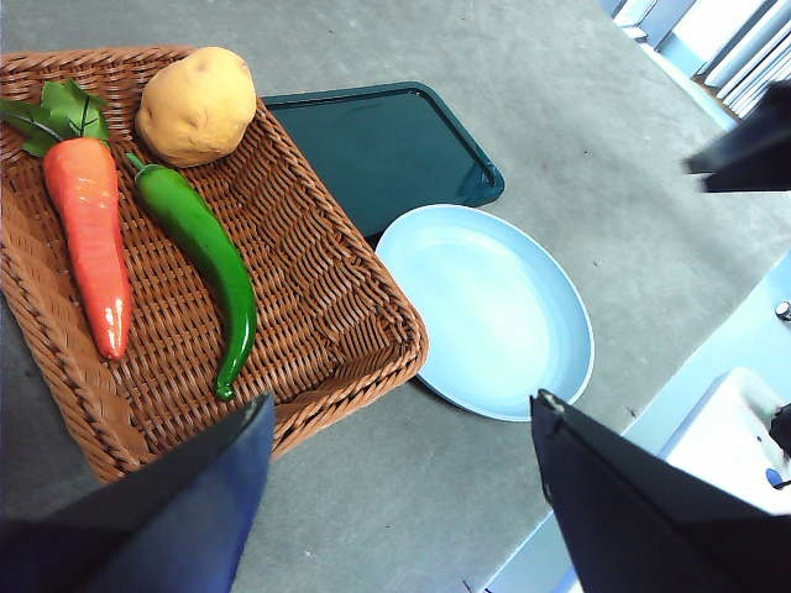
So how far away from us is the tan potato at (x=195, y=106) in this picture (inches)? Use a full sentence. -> The tan potato at (x=195, y=106) is at a depth of 14.1 in.
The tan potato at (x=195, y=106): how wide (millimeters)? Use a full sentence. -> The tan potato at (x=195, y=106) measures 84 mm across.
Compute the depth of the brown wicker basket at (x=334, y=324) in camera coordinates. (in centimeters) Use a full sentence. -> Along the camera's viewing axis, the brown wicker basket at (x=334, y=324) is 38.2 cm out.
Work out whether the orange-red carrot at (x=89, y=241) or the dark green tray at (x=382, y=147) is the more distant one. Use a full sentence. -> Between the dark green tray at (x=382, y=147) and the orange-red carrot at (x=89, y=241), the one that lies farther from the camera is the dark green tray.
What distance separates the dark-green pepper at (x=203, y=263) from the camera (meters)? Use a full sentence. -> The dark-green pepper at (x=203, y=263) sits 0.353 m from the camera.
